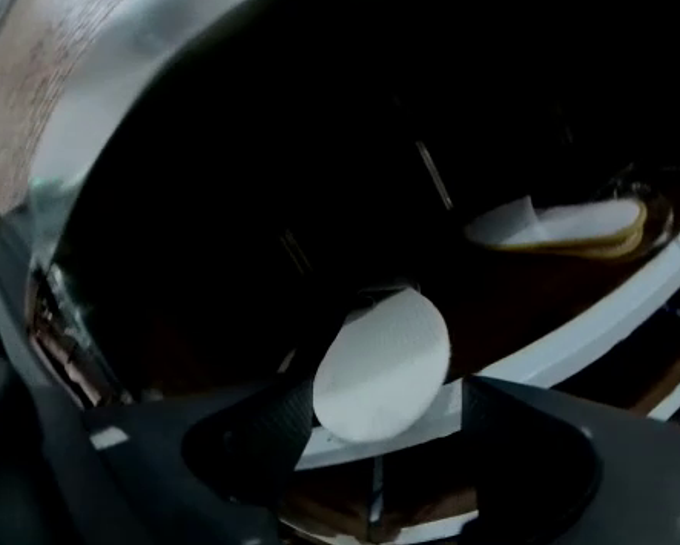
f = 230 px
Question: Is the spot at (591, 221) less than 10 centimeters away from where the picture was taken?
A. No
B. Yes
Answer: A

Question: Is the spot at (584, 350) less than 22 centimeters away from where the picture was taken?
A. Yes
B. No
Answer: A

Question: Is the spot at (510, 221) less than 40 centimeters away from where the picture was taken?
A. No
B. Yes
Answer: B

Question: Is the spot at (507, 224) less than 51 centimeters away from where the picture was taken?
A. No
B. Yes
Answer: B

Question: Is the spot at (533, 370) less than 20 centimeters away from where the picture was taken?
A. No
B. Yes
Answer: B

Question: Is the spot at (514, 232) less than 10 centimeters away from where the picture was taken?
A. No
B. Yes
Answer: A

